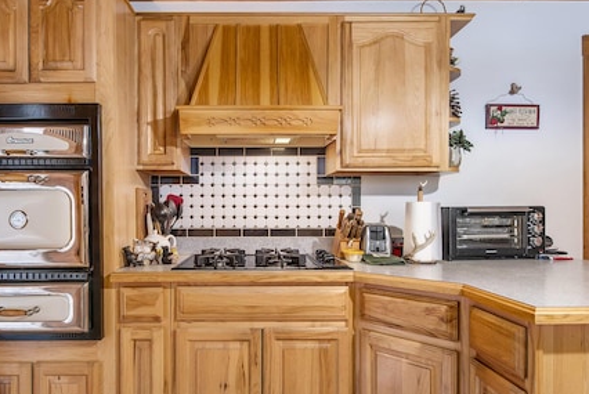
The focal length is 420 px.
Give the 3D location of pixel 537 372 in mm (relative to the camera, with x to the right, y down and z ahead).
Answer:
(711, 523, 1318)

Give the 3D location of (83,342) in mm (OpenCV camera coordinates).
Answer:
(-988, 679, 1848)

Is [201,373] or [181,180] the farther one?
[181,180]

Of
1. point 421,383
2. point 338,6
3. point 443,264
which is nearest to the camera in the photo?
point 421,383

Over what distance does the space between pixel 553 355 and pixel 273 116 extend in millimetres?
1467

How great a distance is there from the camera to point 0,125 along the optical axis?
5.92 ft

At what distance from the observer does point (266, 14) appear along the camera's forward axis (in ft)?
7.75

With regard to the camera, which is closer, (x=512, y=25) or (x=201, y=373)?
(x=201, y=373)

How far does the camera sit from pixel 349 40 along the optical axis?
2.40 m

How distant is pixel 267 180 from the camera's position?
266cm

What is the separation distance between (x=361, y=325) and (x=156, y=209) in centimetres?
130

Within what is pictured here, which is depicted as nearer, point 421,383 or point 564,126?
point 421,383

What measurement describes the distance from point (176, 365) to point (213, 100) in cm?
133

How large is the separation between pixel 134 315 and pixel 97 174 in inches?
26.9

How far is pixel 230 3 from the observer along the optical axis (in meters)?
2.67

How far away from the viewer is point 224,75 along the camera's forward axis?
2.25 meters

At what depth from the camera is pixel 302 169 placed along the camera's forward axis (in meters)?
2.69

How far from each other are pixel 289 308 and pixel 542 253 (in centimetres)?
151

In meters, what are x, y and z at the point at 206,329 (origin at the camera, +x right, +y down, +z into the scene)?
(-0.42, 0.63, 1.92)

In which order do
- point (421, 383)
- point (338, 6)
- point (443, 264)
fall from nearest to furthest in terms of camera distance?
point (421, 383) → point (443, 264) → point (338, 6)

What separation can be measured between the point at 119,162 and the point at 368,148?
1333mm

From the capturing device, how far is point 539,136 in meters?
2.88

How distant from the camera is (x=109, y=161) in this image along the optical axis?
1931 mm
